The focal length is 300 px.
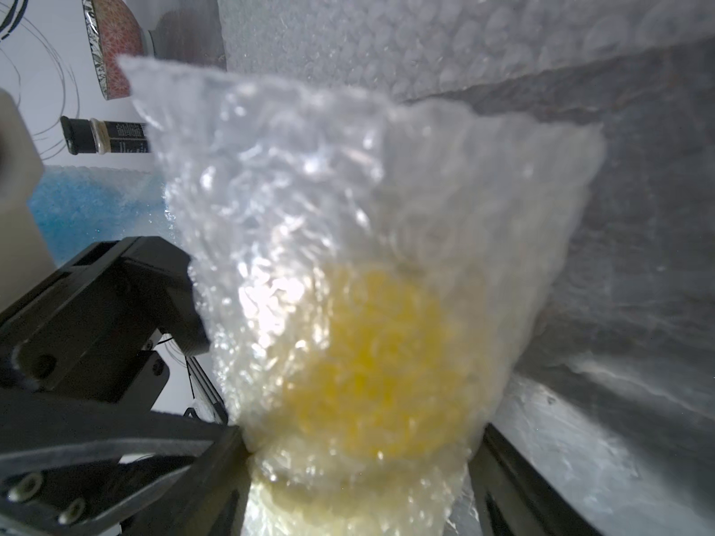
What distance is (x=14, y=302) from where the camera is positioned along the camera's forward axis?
11.6 cm

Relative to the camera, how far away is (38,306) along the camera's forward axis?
11.3 cm

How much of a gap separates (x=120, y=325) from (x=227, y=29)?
0.204m

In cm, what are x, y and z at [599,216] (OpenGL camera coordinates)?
(6.7, 1.3, -8.2)

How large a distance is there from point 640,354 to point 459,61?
99 millimetres

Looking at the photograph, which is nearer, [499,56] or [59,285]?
[499,56]

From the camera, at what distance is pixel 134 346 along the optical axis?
0.151 meters

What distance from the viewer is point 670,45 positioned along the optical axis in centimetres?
6.6

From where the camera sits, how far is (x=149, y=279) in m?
0.141

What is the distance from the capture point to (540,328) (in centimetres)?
9.9

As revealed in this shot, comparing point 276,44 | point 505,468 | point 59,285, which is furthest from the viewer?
point 276,44

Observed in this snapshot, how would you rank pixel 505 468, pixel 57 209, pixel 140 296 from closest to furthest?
pixel 505 468
pixel 140 296
pixel 57 209

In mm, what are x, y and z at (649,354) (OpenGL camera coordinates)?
(79, -22, -80)

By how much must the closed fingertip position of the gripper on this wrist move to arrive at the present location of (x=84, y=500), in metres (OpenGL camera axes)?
(-0.099, -0.027, -0.012)

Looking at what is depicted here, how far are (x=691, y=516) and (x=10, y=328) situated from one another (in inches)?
8.51

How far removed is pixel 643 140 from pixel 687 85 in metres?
0.012

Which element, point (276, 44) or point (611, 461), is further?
point (276, 44)

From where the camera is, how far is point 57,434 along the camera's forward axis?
0.085m

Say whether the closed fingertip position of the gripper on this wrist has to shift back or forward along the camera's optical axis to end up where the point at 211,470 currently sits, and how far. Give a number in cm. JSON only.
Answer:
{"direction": "back", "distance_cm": 2.1}

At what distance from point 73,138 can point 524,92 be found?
1.585 ft

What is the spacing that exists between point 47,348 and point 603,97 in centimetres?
18.9

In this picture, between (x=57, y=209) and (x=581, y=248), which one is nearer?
(x=581, y=248)

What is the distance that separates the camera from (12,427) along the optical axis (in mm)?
83

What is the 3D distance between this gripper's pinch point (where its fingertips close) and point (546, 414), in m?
0.065

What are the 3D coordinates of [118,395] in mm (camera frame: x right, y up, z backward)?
(-109, -55, -138)

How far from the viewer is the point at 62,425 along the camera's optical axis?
87 millimetres

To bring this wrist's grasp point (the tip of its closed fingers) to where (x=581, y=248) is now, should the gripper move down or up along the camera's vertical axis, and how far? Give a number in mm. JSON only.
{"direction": "up", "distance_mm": 56}
